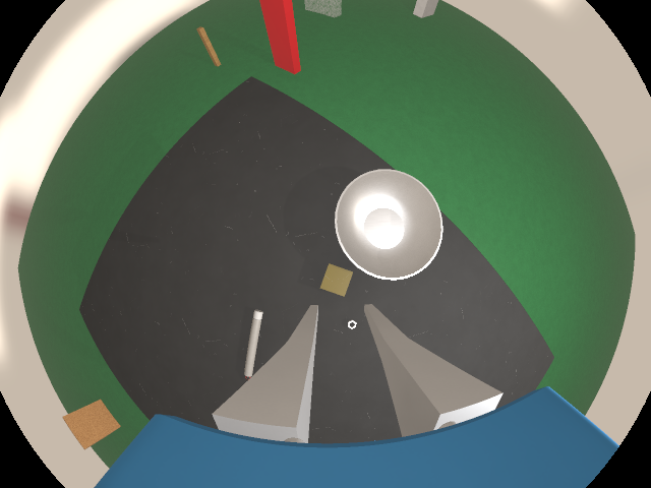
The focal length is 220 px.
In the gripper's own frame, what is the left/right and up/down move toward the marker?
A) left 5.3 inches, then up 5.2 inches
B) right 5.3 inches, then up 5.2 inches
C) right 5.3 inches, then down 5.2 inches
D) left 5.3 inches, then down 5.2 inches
D)
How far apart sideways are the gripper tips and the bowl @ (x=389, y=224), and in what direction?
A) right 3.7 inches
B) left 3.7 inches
A)
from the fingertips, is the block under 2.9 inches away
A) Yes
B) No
B)
